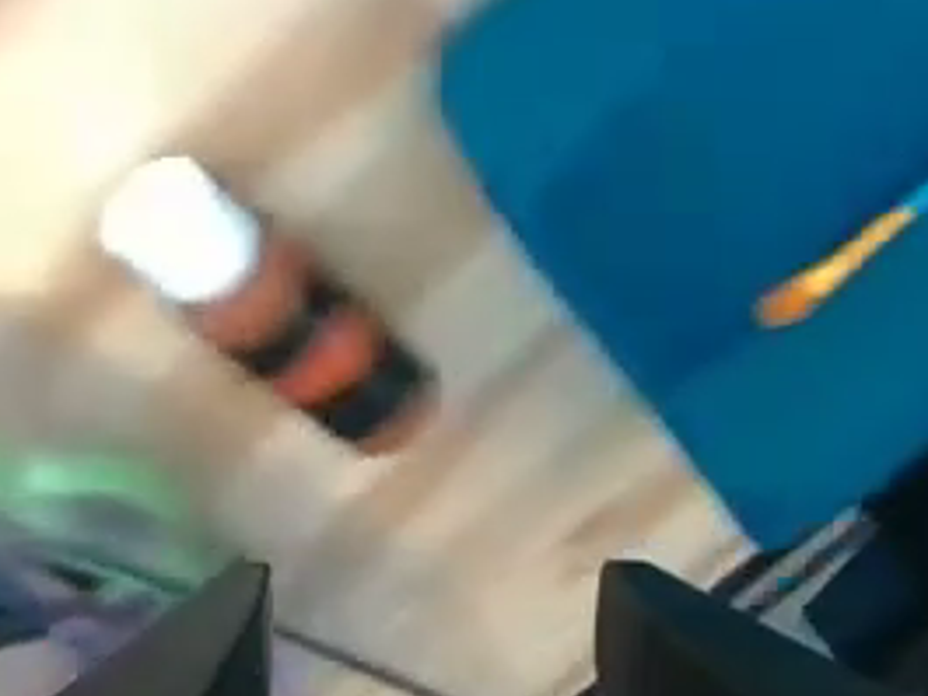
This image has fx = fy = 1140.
Q: How wide does the hand have to open to take the brown-orange paint bottle?
A: 3.0 cm
Q: Whats the length of the brown-orange paint bottle
A: 10.0 cm
